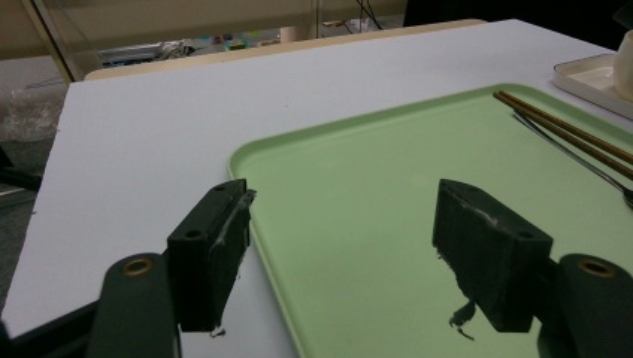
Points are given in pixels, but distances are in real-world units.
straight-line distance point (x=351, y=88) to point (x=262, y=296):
29.6 cm
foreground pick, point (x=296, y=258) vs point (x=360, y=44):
Point (x=296, y=258)
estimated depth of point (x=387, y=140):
32.5 cm
